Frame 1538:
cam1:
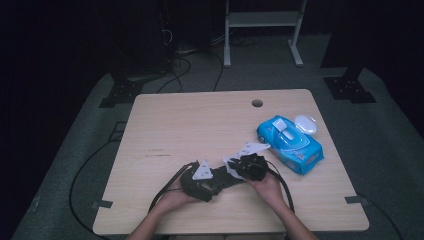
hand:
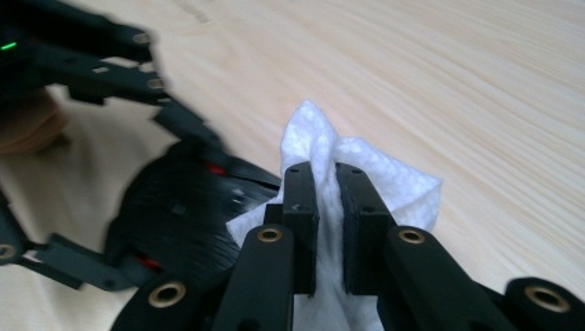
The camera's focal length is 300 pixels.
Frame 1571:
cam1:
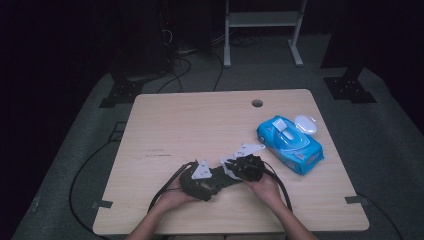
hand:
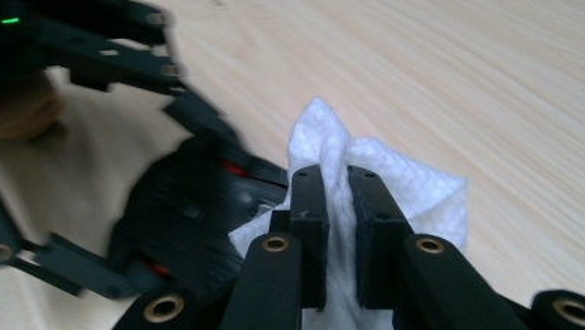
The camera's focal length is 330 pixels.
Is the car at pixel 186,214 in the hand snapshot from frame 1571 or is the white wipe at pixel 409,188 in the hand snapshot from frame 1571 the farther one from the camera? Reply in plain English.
The car is more distant.
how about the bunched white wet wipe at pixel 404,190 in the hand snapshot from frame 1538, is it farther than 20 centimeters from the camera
nope
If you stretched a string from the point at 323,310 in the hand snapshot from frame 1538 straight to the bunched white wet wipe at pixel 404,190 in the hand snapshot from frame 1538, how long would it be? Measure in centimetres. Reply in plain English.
Estimated: 5.1 centimeters.
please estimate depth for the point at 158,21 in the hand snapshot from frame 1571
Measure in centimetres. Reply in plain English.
The depth is 13.6 centimeters.
